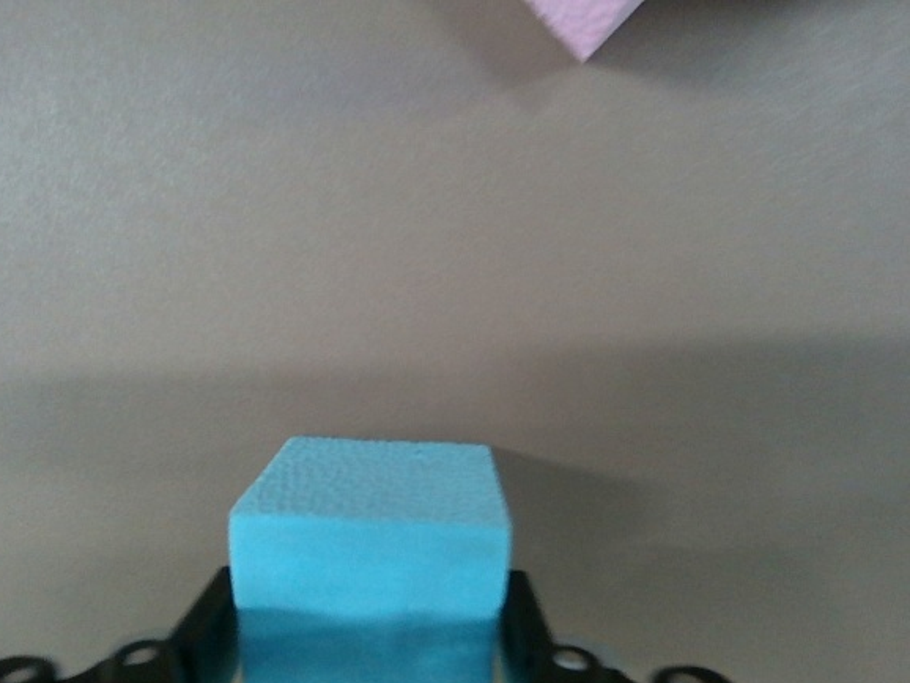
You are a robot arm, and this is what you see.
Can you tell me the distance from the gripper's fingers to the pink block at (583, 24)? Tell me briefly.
156 millimeters in a straight line.

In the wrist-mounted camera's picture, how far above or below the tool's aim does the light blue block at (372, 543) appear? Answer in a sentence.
Offset is 33 millimeters up.

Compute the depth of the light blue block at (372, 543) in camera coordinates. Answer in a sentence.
Its depth is about 123 millimeters.

